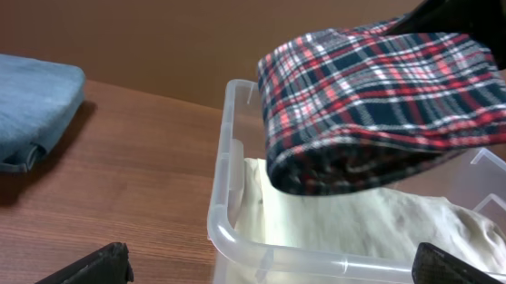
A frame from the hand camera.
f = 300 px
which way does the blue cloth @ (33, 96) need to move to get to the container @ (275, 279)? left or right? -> right
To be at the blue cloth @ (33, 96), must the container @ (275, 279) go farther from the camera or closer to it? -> farther
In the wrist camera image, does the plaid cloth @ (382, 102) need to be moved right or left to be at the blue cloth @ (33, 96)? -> left
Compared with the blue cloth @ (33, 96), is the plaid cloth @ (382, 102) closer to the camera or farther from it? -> closer
